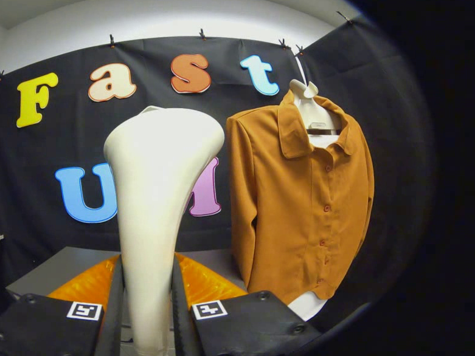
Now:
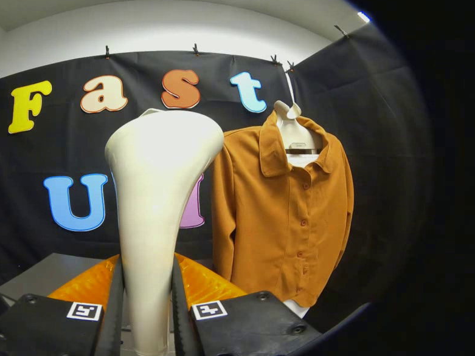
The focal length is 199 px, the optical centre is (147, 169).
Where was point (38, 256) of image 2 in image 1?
[52, 250]
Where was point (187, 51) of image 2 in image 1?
[193, 37]
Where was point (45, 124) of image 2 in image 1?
[53, 116]
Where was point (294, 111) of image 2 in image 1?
[311, 90]
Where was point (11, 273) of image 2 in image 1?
[25, 269]
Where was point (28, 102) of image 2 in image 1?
[35, 96]
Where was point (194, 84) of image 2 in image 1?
[204, 68]
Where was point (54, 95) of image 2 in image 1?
[61, 86]
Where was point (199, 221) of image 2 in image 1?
[216, 208]
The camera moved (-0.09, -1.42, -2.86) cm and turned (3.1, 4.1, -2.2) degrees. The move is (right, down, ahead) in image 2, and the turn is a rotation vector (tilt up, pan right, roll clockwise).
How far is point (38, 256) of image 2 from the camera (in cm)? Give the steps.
Match in image 1: (52, 250)
Lens distortion: too large to triangulate
Depth ≈ 89.4 cm
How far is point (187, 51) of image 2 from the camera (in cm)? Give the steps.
Match in image 1: (193, 37)
Lens distortion: too large to triangulate
Depth ≈ 92.4 cm
